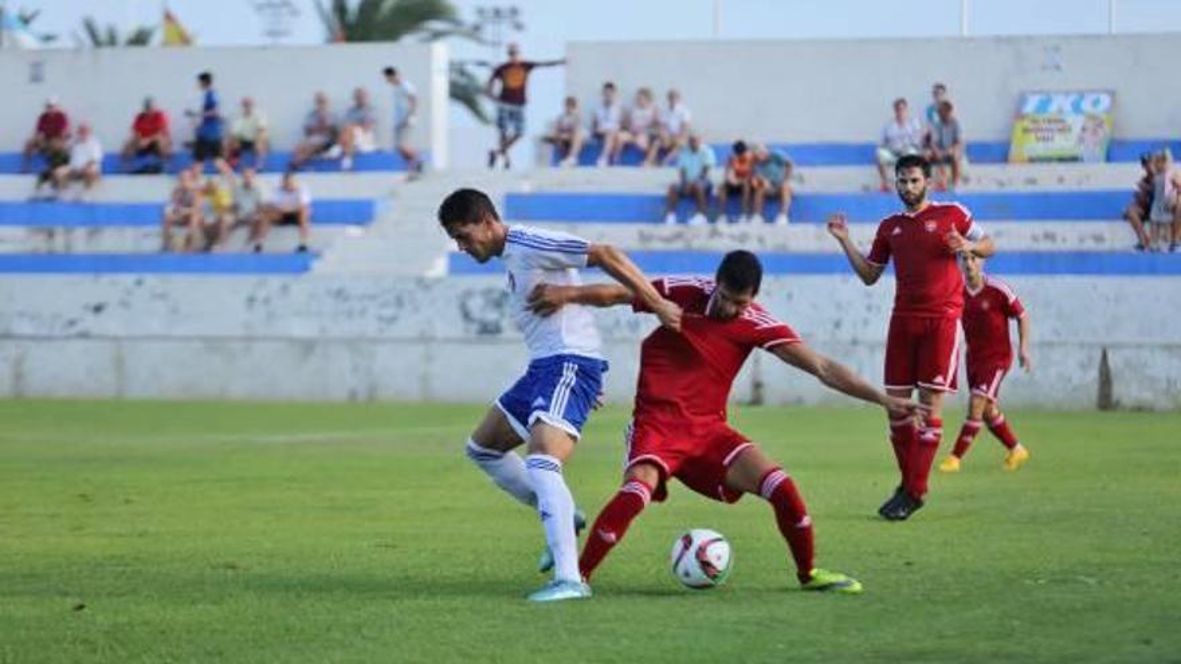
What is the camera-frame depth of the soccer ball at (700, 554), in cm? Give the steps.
Edge pixels: (670, 558), (731, 558)
Actual size across the line of sight ≈ 27.6 cm
Size in the image = 731 − 670 = 61 px
Focal length ≈ 2520 px
Distance = focal length × actual size ÷ size in the image = 2520 × 27.6 ÷ 61 = 1140.2 cm
